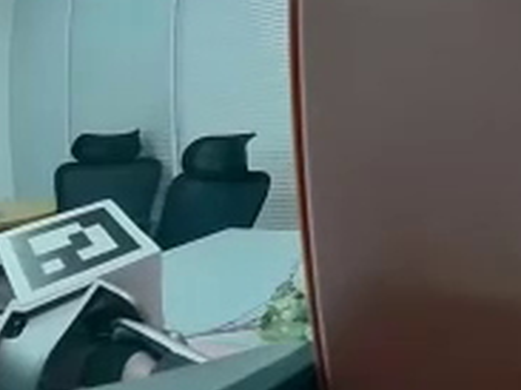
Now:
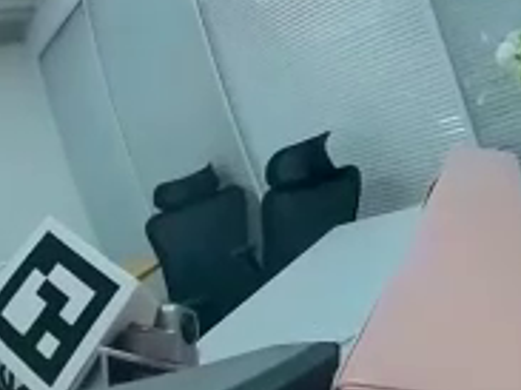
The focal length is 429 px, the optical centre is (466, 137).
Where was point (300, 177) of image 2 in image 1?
[214, 170]
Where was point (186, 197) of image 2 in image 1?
[104, 155]
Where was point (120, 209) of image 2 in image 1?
[41, 146]
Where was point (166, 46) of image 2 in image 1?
[137, 2]
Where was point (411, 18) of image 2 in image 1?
hidden
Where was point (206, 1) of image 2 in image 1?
out of view
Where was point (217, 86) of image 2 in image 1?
[170, 57]
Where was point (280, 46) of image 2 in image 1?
[240, 37]
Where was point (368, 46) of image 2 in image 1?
hidden
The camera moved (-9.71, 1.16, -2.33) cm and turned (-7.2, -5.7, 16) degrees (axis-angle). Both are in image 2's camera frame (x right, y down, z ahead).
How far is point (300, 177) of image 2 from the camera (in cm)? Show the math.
Same point in image 1: (214, 170)
Lens distortion: too large to triangulate
Depth ≈ 150.9 cm
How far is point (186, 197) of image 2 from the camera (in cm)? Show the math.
Same point in image 1: (104, 155)
Lens distortion: too large to triangulate
Depth ≈ 184.5 cm
